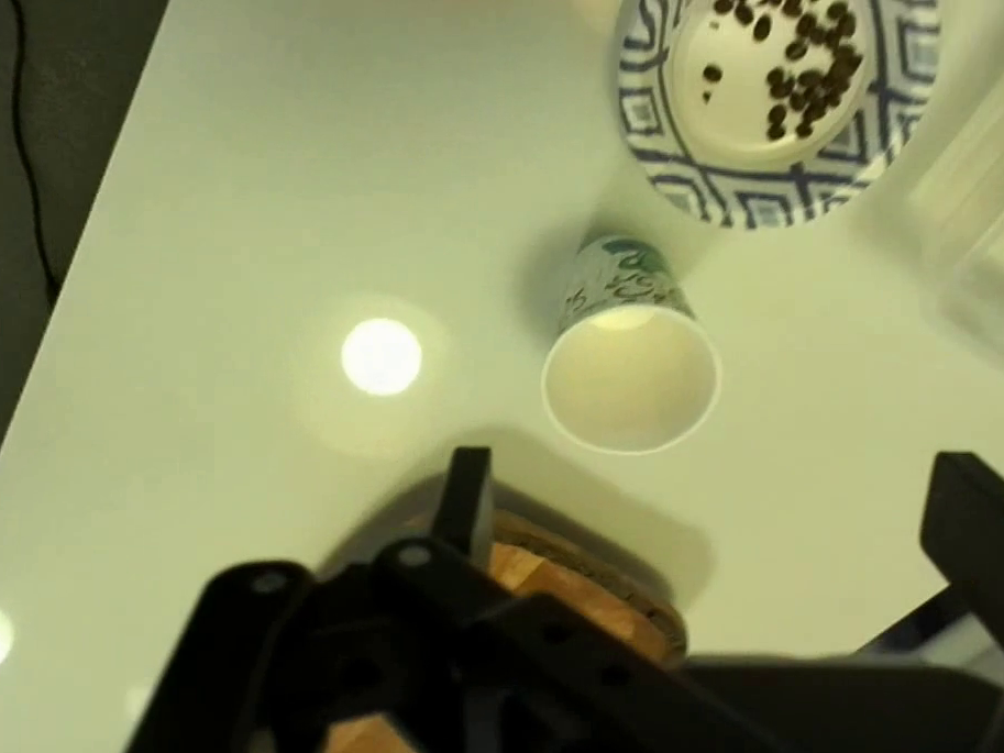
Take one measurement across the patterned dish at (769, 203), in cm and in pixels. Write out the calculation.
Physical size: about 14.7 cm
Edges: (618, 114), (920, 114)
Apparent size = 920 - 618 = 302 px
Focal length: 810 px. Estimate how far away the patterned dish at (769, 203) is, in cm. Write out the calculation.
Depth = focal length * physical size / apparent size = 810 * 14.7 / 302 = 39.4 cm
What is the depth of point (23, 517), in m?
0.61
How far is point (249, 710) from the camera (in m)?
0.09
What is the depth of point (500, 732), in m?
0.10
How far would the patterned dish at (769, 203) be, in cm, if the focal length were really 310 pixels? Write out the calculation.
Depth = focal length * physical size / apparent size = 310 * 14.7 / 302 = 15.1 cm
